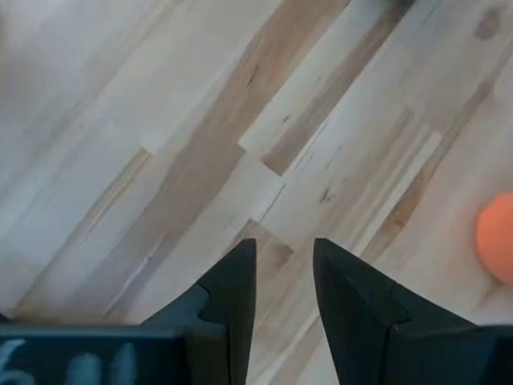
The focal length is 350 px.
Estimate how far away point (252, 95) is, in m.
0.279
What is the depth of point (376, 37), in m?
0.292
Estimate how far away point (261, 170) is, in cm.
27.5
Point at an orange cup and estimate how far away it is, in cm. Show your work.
Pixel: (503, 214)
Opposite edges: (499, 195), (508, 283)
Span in the image = √((508 - 499)² + (283 - 195)²) = 88 px
Real span ≈ 6.8 cm
Depth = focal length · real span / span in the image = 350 · 6.8 / 88 = 27.0 cm
